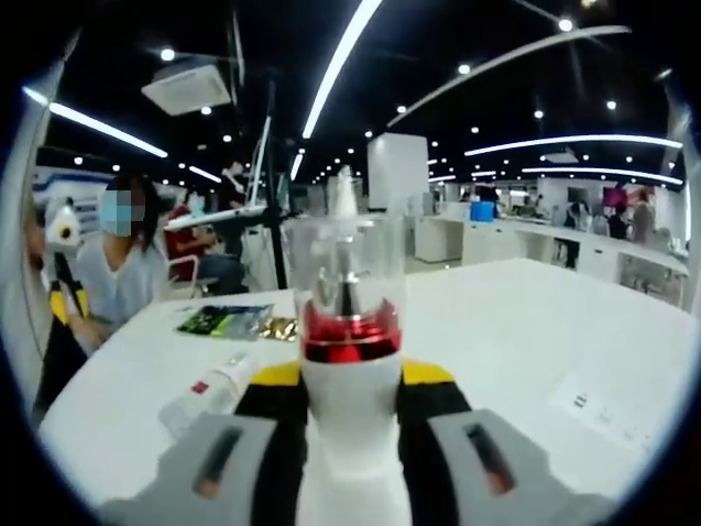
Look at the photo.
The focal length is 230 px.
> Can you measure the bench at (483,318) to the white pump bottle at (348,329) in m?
~0.33 m
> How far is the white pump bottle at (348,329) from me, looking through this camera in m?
~0.07 m
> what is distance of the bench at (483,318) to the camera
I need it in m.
~0.32 m
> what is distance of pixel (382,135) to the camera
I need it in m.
~4.20 m
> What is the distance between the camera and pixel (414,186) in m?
~4.45 m
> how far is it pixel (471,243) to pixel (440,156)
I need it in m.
~3.61 m
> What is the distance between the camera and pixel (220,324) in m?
~0.33 m
